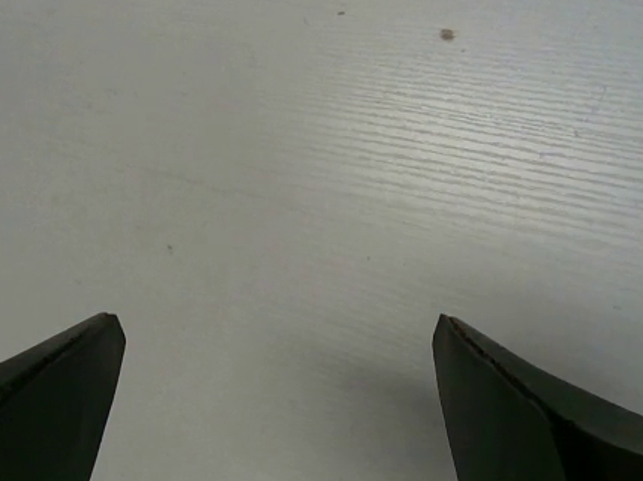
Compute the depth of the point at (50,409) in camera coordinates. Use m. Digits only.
0.105
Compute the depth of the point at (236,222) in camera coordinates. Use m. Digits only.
0.321
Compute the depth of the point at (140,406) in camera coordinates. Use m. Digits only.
0.345
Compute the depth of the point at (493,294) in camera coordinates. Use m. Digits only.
0.277
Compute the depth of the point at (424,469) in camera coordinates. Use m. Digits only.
0.288
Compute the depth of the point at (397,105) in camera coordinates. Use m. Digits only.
0.291
